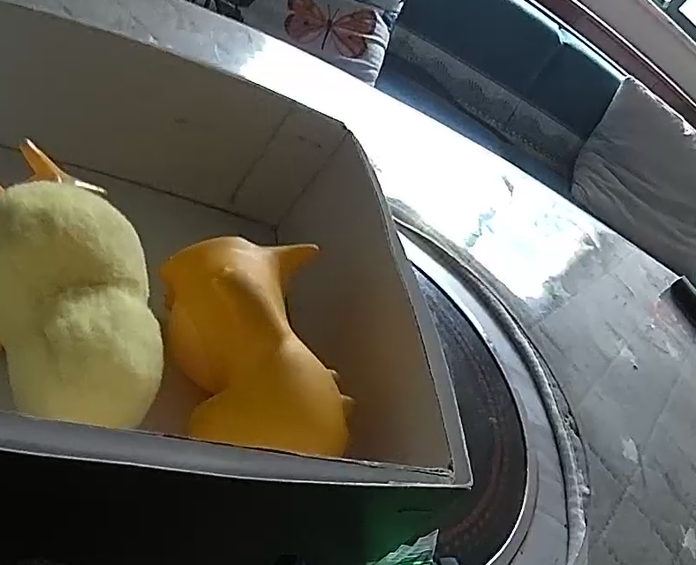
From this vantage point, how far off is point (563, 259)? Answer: 52.2 centimeters
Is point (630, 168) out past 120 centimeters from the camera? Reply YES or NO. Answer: YES
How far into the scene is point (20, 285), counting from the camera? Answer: 16.2 centimeters
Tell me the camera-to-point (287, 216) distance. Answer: 32.0 centimeters
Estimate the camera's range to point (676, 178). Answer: 188.0 centimeters
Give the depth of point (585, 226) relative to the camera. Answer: 62.2 centimeters
